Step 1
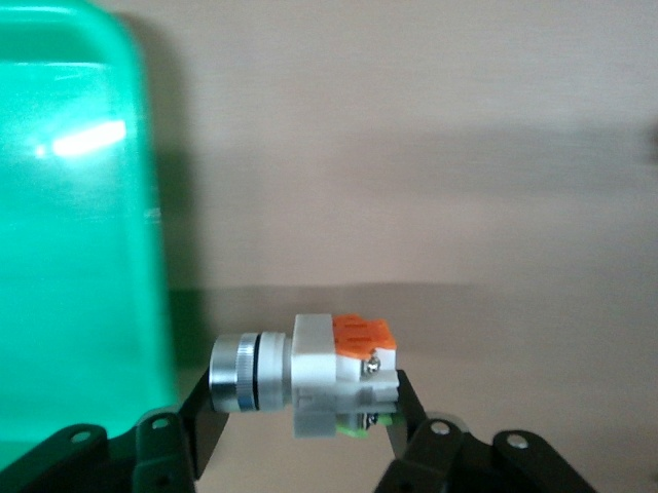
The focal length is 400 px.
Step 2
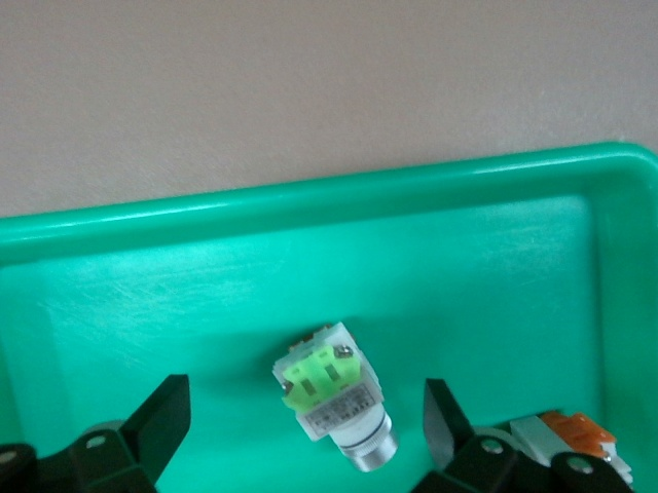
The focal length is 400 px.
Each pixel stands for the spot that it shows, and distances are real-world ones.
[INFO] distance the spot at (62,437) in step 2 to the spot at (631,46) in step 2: 13 inches
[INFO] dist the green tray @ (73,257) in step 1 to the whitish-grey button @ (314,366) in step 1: 6 inches
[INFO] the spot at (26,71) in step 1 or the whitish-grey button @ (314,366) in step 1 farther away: The spot at (26,71) in step 1
